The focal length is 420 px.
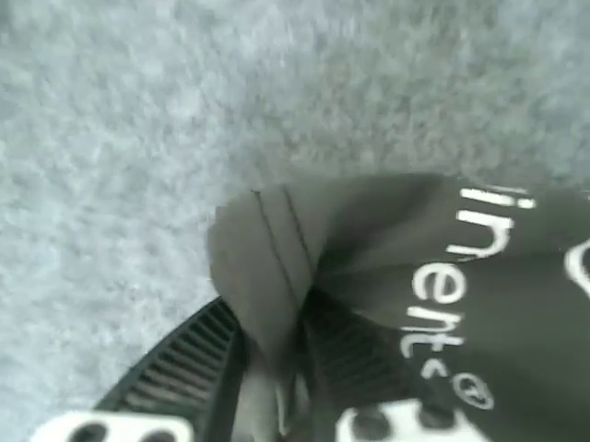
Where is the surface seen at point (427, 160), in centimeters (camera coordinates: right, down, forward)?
(3.6, -1.6, 11.2)

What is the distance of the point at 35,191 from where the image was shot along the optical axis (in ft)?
0.37

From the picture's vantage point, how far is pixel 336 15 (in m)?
0.10

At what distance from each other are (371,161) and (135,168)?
0.06 m

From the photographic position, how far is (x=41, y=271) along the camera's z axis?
121mm

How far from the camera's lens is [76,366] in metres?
0.13

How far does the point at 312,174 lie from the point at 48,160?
0.07 m

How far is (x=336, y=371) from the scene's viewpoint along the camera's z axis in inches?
3.54

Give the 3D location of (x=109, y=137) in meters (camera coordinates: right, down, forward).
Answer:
(-0.048, -0.022, 0.108)

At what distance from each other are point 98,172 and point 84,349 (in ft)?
0.19

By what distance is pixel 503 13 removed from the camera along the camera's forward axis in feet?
0.33

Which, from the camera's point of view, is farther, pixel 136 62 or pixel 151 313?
pixel 151 313

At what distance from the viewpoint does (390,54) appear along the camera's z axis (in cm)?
10.3

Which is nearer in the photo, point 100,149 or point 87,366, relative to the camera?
point 100,149

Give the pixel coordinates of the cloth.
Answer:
[268,267]

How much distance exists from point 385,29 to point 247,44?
1.33 inches

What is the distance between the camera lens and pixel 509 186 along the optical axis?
117 mm

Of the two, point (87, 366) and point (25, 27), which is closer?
point (25, 27)
